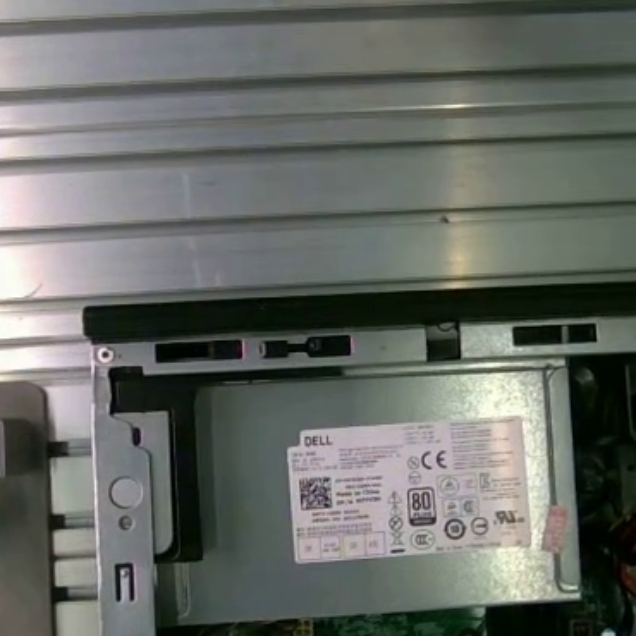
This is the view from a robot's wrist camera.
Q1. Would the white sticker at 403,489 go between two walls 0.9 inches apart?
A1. No

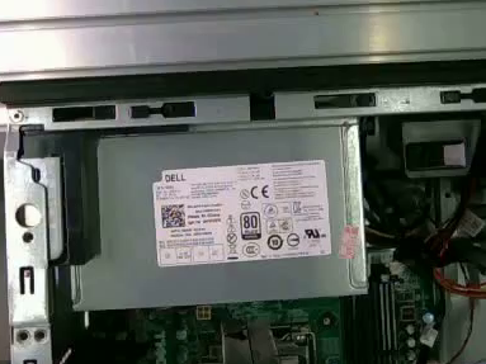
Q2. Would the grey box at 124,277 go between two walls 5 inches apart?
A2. Yes

